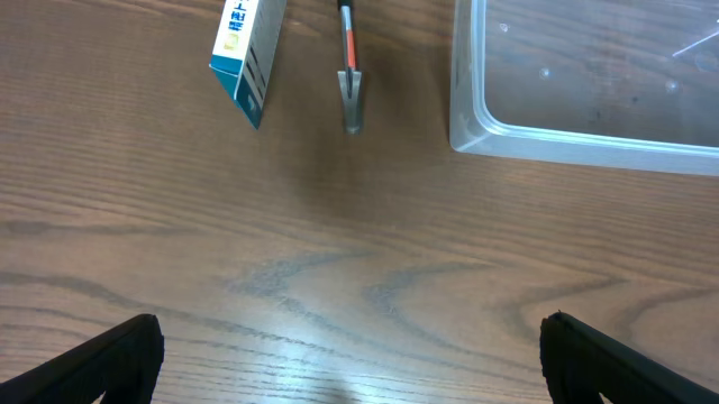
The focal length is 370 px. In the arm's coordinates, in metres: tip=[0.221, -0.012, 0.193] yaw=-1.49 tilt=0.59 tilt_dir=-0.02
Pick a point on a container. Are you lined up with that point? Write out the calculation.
Container: at (585, 74)
Spot straight below the gripper: (343, 276)
Gap right in the picture ≈ 0.218 m
Gap up in the picture ≈ 0.181 m
Picture right, in the arm's axes = (cos(yaw), sin(yaw)) = (cos(-1.49), sin(-1.49)) = (0.081, -0.997)
Picture up, in the arm's axes = (-sin(yaw), cos(yaw)) = (0.997, 0.081)
Move = gap right × picture right + gap up × picture up = 0.218 × (0.081, -0.997) + 0.181 × (0.997, 0.081) = (0.198, -0.203) m
Target = tip + move = (0.221, -0.012) + (0.198, -0.203) = (0.419, -0.215) m
Distance to move = √(0.198² + (-0.203)²) = 0.284 m
Lined up (within 0.02 m)? 0.284 ≥ 0.02, so no
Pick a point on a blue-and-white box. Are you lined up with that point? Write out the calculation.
Blue-and-white box: at (251, 23)
Spot straight below the gripper: (343, 276)
Gap right in the picture ≈ -0.065 m
Gap up in the picture ≈ 0.169 m
Picture right, in the arm's axes = (cos(yaw), sin(yaw)) = (cos(-1.49), sin(-1.49)) = (0.081, -0.997)
Picture up, in the arm's axes = (-sin(yaw), cos(yaw)) = (0.997, 0.081)
Move = gap right × picture right + gap up × picture up = -0.065 × (0.081, -0.997) + 0.169 × (0.997, 0.081) = (0.163, 0.078) m
Target = tip + move = (0.221, -0.012) + (0.163, 0.078) = (0.384, 0.066) m
Distance to move = √(0.163² + 0.078²) = 0.181 m
Lined up (within 0.02 m)? 0.181 ≥ 0.02, so no
